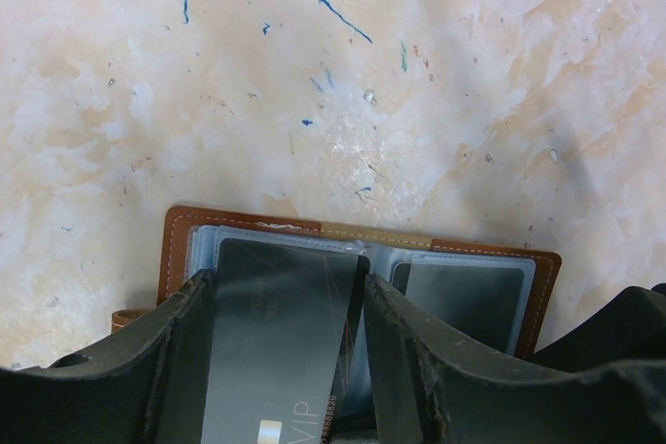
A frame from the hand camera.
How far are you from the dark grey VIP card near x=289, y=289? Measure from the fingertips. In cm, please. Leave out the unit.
0.4
